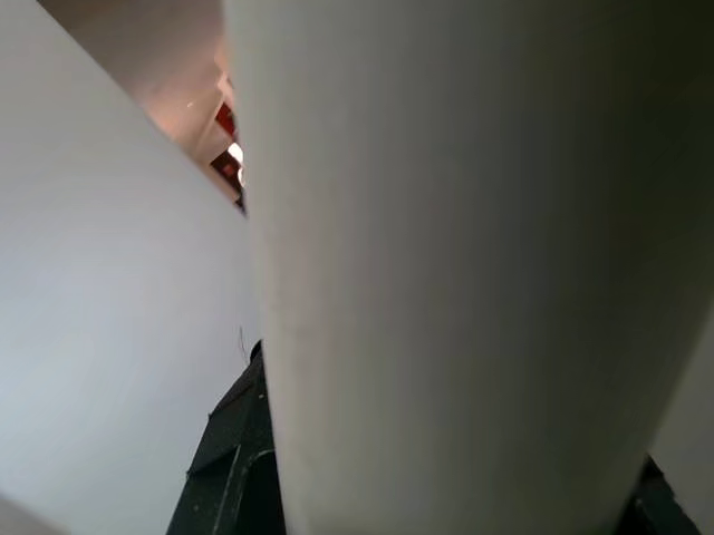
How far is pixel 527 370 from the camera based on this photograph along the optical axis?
0.171 feet

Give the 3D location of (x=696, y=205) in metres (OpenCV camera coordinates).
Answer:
(0.038, -0.006, 0.051)

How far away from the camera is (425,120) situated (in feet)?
0.153

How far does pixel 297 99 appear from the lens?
5.1cm

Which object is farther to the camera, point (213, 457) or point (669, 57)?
point (213, 457)

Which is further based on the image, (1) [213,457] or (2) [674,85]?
(1) [213,457]

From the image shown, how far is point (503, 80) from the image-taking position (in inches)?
1.71

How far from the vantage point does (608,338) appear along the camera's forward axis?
0.052m

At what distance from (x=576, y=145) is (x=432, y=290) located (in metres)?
0.021

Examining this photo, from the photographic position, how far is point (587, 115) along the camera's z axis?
0.044 metres

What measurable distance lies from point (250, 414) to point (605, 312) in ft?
0.167

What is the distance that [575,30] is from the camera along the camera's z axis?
1.62 inches

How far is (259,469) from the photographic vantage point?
6.3 centimetres

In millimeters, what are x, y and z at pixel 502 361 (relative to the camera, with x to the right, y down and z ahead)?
(16, 11, 51)

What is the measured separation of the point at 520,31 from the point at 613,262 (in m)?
0.026

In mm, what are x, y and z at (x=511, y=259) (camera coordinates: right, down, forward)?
(16, 0, 48)

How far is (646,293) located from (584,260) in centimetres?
1.0

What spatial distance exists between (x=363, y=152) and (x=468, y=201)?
0.041 ft

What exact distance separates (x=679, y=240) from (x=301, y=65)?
47 millimetres

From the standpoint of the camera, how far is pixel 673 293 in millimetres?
54
